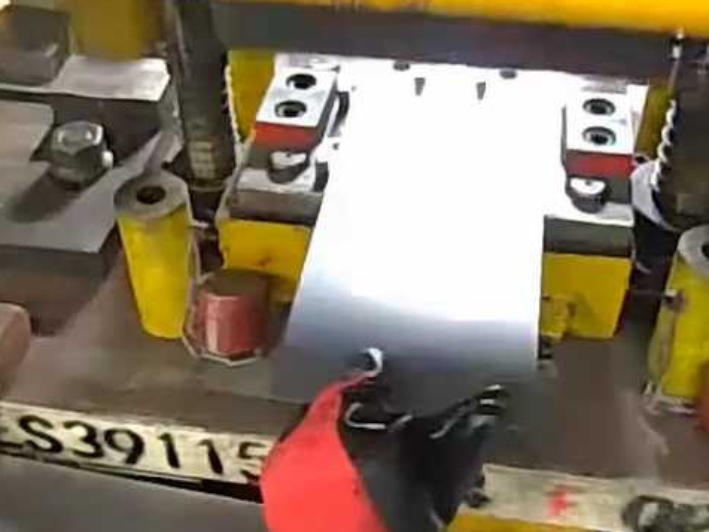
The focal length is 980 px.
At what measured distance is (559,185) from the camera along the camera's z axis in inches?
21.40

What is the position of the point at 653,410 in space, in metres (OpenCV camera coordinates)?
(0.165, 0.080, 0.536)

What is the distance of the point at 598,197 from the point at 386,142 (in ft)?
0.42

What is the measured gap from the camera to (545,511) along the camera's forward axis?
52.2 centimetres

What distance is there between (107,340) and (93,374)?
0.03 meters

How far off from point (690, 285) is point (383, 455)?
20.2 cm

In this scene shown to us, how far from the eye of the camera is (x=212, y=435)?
54.3cm

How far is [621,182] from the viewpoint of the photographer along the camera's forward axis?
0.54 metres

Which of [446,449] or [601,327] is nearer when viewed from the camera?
[446,449]

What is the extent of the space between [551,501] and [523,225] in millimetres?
147

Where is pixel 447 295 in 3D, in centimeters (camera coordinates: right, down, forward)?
(4.7, 1.5, 49.0)

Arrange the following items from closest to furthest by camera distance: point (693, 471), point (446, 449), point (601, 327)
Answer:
1. point (446, 449)
2. point (693, 471)
3. point (601, 327)

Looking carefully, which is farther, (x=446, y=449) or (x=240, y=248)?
(x=240, y=248)

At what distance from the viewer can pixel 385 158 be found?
0.57 m

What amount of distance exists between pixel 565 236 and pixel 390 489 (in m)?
0.21

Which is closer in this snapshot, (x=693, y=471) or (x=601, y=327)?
(x=693, y=471)

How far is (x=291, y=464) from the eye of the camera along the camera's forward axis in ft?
1.27

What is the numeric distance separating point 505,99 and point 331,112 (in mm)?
110

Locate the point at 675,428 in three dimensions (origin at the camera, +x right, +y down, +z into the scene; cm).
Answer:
(17.4, 8.8, 52.7)

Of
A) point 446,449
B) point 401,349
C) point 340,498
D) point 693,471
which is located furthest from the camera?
point 693,471

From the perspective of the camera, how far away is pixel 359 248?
51.7 centimetres

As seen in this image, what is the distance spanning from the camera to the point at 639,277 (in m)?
0.57

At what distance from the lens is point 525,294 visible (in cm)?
48.6
